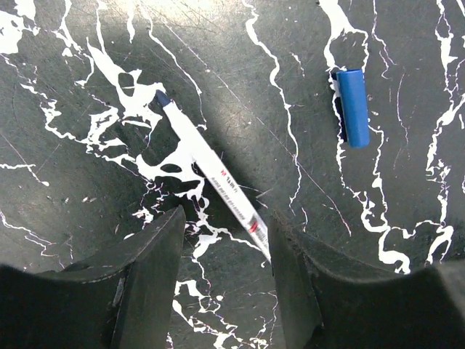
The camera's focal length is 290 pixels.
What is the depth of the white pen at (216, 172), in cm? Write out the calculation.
Actual span ≈ 1.0 cm
Edge pixels: (208, 179), (225, 167)
Apparent span = √((225 − 208)² + (179 − 167)²) = 21 px
Distance = focal length × actual span ÷ apparent span = 290 × 1.0 ÷ 21 = 13.8 cm
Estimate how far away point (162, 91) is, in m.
0.124
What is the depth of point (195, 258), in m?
0.164
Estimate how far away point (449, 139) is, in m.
0.177
